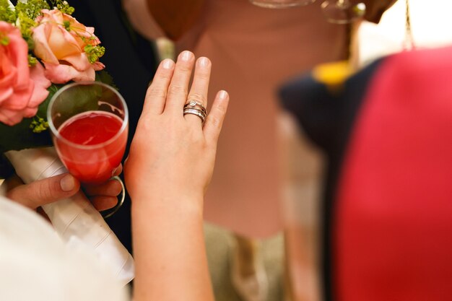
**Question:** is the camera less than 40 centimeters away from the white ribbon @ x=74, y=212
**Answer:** No.

